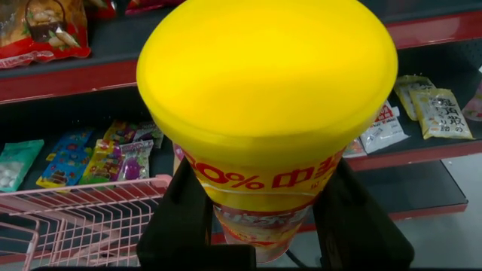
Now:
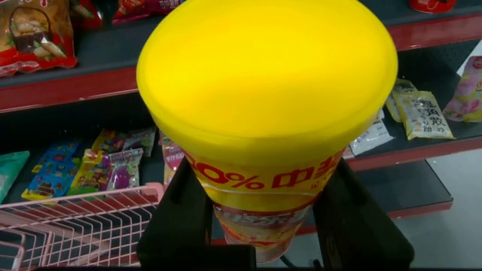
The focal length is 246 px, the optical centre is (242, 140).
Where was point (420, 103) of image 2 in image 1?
[438, 101]
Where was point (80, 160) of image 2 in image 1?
[92, 150]
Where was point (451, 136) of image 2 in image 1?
[470, 136]
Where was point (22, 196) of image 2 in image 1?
[37, 183]
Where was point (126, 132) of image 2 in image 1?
[136, 124]
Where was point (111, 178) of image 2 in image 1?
[122, 168]
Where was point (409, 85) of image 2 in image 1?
[427, 82]
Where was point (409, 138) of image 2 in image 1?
[425, 138]
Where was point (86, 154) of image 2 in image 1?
[98, 144]
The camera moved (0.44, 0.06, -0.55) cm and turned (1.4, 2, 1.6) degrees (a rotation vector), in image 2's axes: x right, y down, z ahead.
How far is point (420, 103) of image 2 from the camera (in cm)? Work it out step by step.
Match in image 1: (438, 101)
Lens distortion: small
Corrected for the turn = (438, 101) rotated by (-1.4, -2, -1.6) degrees = (423, 103)
Parallax in x = 423 - 420 = 3 px, too small to triangulate
Estimated depth ≈ 80.8 cm
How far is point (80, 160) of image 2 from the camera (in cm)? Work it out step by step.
Match in image 1: (92, 150)
Lens distortion: small
Corrected for the turn = (92, 150) rotated by (-1.4, -2, -1.6) degrees = (80, 161)
Parallax in y = 161 - 160 = 1 px, too small to triangulate
Estimated depth ≈ 80.9 cm
